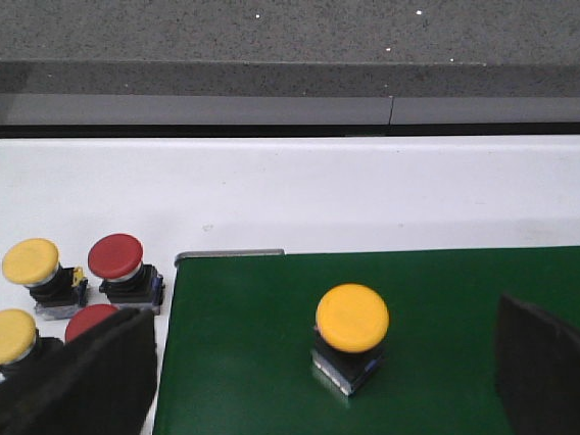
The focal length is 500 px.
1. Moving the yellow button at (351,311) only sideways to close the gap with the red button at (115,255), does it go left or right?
left
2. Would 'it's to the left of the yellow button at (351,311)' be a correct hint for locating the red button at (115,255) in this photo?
yes
